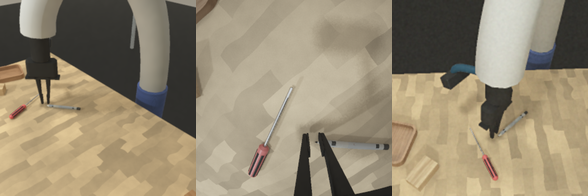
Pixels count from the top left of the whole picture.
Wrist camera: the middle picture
Camera-to-spot at (234, 0) range? Roughly is fine.
114mm
Camera-to-spot at (263, 27) range? Roughly is fine.
122mm
Camera-to-screwdriver at (263, 148) range? Roughly is fine.
150mm
Camera-to-spot at (369, 168) range? Roughly is fine.
167mm
Camera-to-pen at (357, 145) range? Roughly is fine.
147mm
